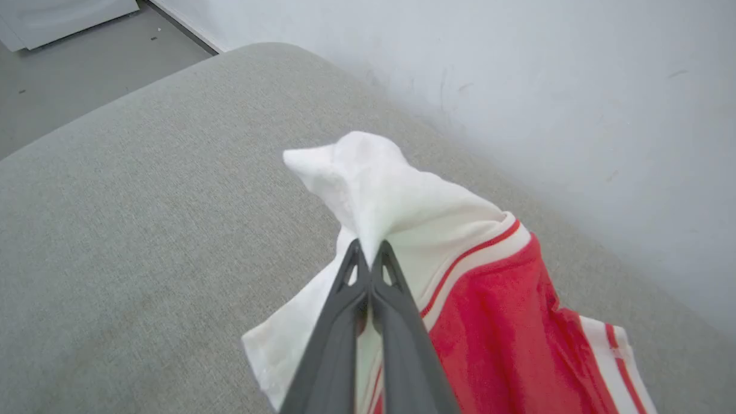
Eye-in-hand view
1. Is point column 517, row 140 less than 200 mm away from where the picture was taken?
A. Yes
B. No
B.
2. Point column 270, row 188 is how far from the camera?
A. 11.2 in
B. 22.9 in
A.
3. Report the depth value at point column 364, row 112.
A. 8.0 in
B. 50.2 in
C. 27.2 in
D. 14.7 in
D.
